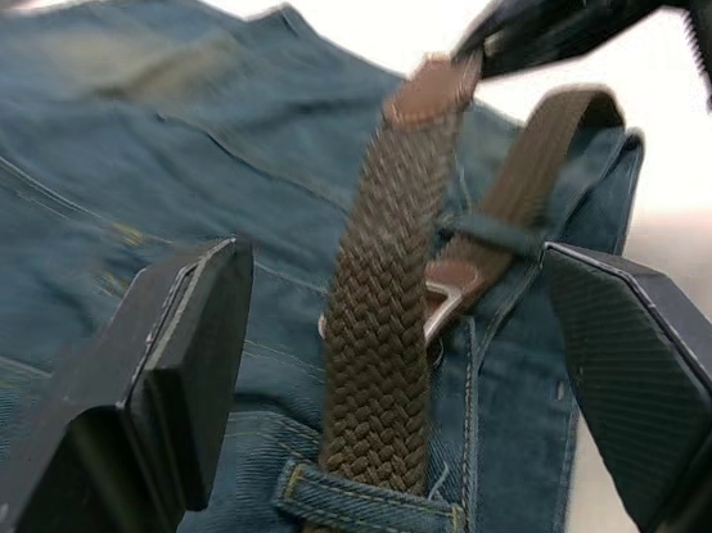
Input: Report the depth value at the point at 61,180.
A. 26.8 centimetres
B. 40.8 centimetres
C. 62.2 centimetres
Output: A
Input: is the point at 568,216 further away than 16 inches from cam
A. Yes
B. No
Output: B
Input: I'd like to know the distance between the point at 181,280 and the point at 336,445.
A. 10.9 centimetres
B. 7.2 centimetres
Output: A
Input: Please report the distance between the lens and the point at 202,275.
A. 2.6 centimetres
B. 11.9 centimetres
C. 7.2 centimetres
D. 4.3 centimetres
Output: C
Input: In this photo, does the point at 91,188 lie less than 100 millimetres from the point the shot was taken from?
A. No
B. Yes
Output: A
